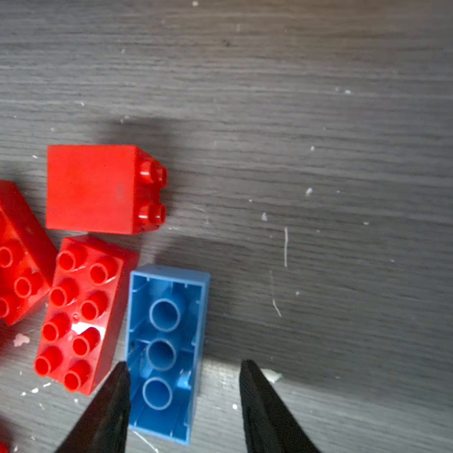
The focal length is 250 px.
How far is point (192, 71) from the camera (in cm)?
11.7
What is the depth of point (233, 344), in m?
0.120
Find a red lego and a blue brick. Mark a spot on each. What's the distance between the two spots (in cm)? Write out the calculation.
Red lego: pixel (105, 181), depth ≈ 9.4 cm
Blue brick: pixel (168, 291), depth ≈ 10.6 cm
Gap across the image ≈ 4.6 cm
Depth gap = 10.6 − 9.4 = 1.2 cm
Straight-line distance = √(gap across the image² + depth gap²) = √(4.6² + 1.2²) = 4.8 cm
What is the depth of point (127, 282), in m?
0.123
